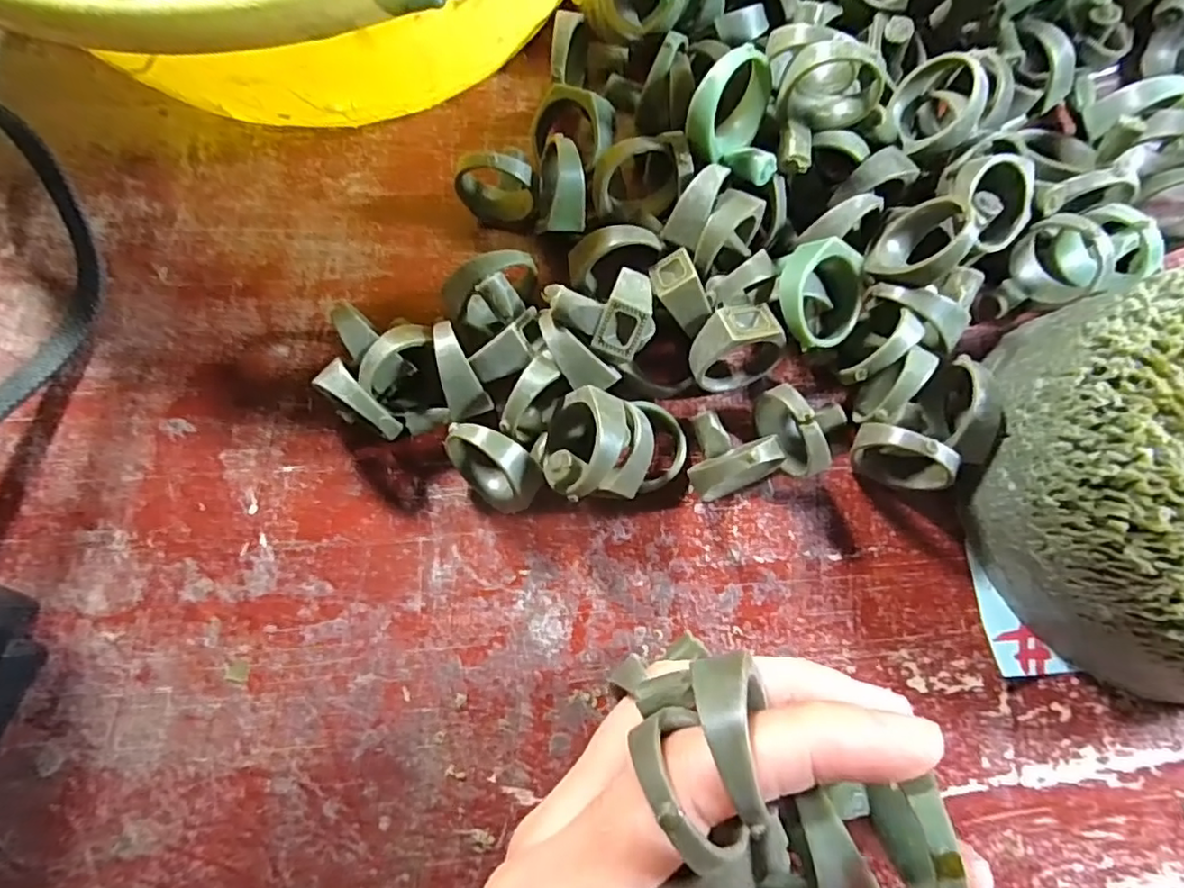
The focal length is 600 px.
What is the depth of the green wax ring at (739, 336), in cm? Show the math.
Edge pixels: (690, 347), (784, 347)
Real size ≈ 2.7 cm
Size in the image = 784 - 690 = 94 px
Distance = focal length × real size / size in the image = 600 × 2.7 / 94 = 17.2 cm
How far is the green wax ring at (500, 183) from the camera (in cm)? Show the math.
Edge pixels: (454, 188), (535, 188)
Real size ≈ 2.5 cm
Size in the image = 535 - 454 = 81 px
Distance = focal length × real size / size in the image = 600 × 2.5 / 81 = 18.5 cm
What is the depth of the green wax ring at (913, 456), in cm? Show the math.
Edge pixels: (853, 442), (956, 477)
Real size ≈ 3.0 cm
Size in the image = √((956 - 853)² + (477 - 442)²) = 109 px
Distance = focal length × real size / size in the image = 600 × 3.0 / 109 = 16.5 cm
